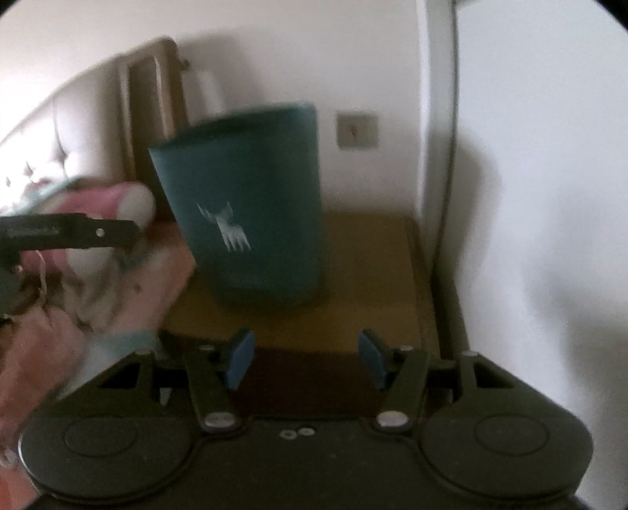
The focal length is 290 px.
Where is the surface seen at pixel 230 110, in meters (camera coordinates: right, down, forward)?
(-0.165, -0.365, 0.580)

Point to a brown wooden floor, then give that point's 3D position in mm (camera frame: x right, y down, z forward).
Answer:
(365, 282), at (110, 20, 514)

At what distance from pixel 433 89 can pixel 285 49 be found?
0.306m

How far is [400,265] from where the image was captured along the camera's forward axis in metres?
0.538

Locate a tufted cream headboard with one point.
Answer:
(51, 141)

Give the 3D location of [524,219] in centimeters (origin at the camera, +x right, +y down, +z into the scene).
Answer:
(24.5, -5.8, 25.3)

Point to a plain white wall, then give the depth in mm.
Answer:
(274, 59), 491 mm

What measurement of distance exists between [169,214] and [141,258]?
12.8 cm

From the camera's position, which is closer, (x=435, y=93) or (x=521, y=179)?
(x=521, y=179)

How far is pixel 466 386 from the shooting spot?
6.7 centimetres

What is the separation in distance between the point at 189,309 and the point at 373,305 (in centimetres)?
33.1

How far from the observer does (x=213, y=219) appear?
0.359m

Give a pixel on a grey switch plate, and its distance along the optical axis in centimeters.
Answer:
[357, 131], 57.2 centimeters

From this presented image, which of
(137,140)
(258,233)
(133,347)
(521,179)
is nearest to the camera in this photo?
(521,179)

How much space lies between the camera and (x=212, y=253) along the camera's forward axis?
407 millimetres

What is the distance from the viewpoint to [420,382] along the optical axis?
2.82 inches

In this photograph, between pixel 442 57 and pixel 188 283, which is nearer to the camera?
pixel 442 57

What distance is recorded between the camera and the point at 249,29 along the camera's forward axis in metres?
0.446

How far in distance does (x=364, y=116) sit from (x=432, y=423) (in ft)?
2.032

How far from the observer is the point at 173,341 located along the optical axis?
0.489 metres

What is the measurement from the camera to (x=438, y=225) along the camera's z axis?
0.619 metres
